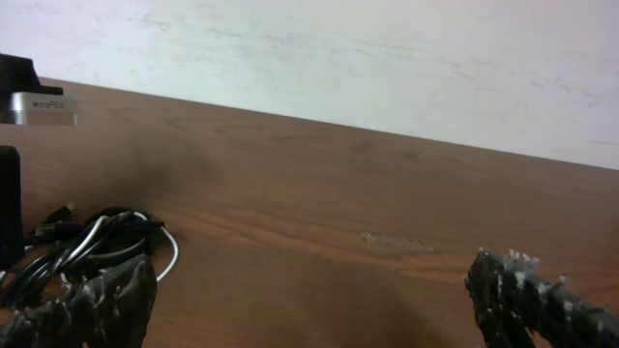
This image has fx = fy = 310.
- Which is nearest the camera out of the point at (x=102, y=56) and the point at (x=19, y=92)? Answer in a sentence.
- Comparing how far the point at (x=102, y=56) and the point at (x=19, y=92) are from the camera, the nearer is the point at (x=19, y=92).
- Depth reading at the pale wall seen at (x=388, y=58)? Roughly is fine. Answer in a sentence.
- The z-distance from the camera to the pale wall seen at (x=388, y=58) is 524 mm.
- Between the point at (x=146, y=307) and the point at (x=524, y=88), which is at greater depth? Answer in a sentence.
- In terms of distance to the camera, between the point at (x=146, y=307) and the point at (x=524, y=88) the larger belongs to the point at (x=524, y=88).
